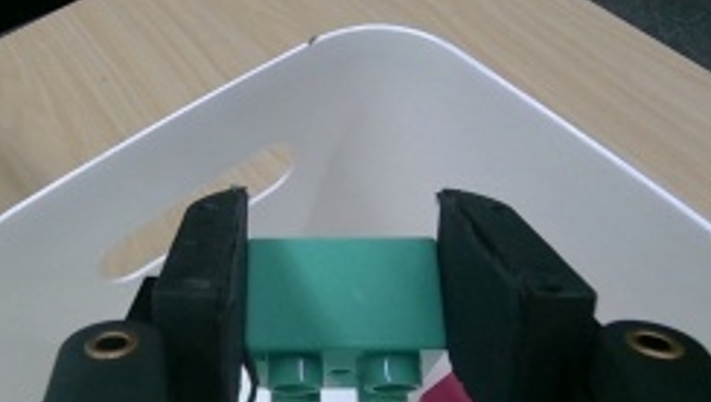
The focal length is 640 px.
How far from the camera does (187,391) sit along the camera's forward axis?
7.3cm

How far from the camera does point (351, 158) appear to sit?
0.854 ft

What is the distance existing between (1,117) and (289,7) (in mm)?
209

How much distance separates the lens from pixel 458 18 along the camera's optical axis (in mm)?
440

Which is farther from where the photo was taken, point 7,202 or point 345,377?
point 7,202

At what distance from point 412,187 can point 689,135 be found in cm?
20.8

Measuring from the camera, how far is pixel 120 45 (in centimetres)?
42.5

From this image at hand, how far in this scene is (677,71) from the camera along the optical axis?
0.413 m

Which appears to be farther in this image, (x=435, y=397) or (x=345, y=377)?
(x=435, y=397)

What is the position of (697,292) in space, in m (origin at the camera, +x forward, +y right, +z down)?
(0.184, 0.093, 0.025)

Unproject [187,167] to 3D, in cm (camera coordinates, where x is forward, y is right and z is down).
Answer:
(20.7, -5.6, -1.1)

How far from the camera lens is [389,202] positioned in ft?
0.916

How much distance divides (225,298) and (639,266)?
15.8cm

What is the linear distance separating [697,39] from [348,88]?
1358mm

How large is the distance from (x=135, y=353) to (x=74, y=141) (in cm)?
35.1

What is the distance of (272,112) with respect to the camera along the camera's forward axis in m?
0.218

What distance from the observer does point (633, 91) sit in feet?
1.318

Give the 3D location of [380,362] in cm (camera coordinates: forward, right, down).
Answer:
(9.6, 0.3, 2.4)

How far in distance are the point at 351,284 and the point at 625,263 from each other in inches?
5.14

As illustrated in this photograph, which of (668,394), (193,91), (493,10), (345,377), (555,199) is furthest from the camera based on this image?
(493,10)

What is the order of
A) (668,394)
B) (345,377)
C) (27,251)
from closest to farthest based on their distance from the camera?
(668,394), (345,377), (27,251)

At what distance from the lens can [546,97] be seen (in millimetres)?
399

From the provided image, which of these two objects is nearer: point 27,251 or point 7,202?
point 27,251
